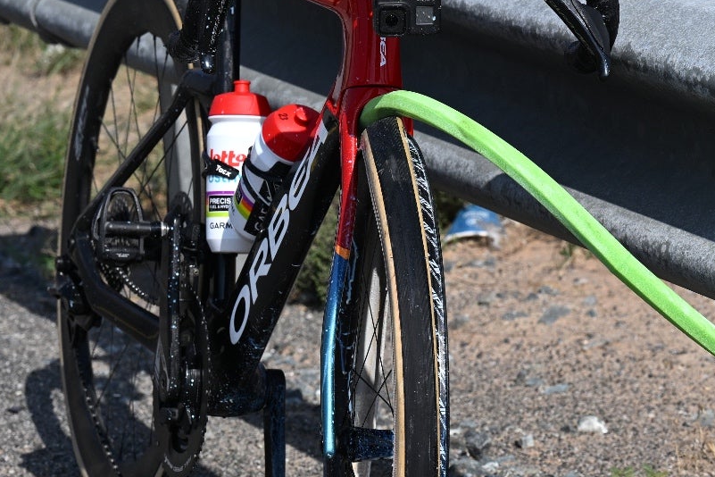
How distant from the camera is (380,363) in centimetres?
292

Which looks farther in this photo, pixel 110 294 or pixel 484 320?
pixel 484 320

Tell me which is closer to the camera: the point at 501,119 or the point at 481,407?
the point at 501,119

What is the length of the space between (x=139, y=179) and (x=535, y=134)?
95 centimetres

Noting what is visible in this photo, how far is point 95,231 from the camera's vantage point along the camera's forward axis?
359 centimetres

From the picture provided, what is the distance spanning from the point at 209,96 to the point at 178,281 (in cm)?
33

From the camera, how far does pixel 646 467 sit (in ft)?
12.0

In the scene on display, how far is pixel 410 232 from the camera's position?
8.80 ft

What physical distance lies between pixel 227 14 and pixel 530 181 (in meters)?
0.80

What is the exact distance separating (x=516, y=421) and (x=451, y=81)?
849 millimetres

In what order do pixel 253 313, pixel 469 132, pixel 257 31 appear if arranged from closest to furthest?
pixel 469 132 < pixel 253 313 < pixel 257 31

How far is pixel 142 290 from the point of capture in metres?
3.66

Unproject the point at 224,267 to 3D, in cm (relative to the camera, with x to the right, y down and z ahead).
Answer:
(-23, 5, 336)

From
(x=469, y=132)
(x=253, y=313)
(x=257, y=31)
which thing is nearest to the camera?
(x=469, y=132)

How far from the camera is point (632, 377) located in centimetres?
406

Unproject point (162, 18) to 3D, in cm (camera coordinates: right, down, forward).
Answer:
(-37, -41, 363)

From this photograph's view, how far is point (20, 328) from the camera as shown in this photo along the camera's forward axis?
177 inches

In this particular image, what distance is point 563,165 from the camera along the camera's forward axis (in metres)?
3.11

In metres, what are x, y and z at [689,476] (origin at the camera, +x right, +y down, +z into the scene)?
(0.62, 0.45, 3.63)

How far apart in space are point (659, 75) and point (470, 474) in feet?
3.82

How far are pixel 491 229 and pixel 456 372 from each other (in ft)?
2.39

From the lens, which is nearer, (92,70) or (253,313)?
(253,313)

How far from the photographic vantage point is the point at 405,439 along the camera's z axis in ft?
8.51
